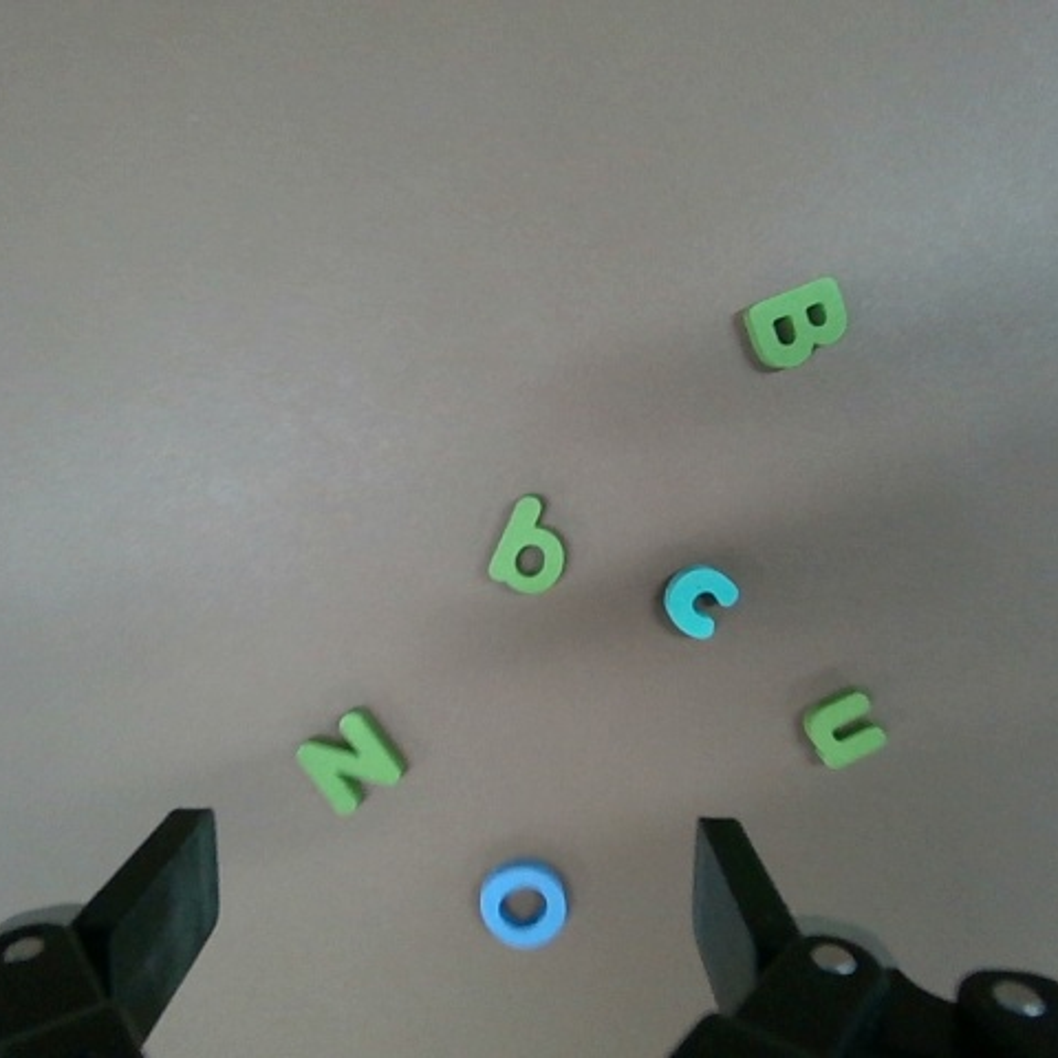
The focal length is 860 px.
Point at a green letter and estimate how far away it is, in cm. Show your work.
Location: (338, 770)
Endpoints: (317, 785), (386, 738)
Size in pixels = √((386 - 317)² + (785 - 738)²) = 83 px
True size ≈ 3.3 cm
Depth = focal length × true size / size in pixels = 860 × 3.3 / 83 = 34.2 cm
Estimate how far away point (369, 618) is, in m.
0.319
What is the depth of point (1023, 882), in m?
0.329
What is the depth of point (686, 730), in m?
0.323
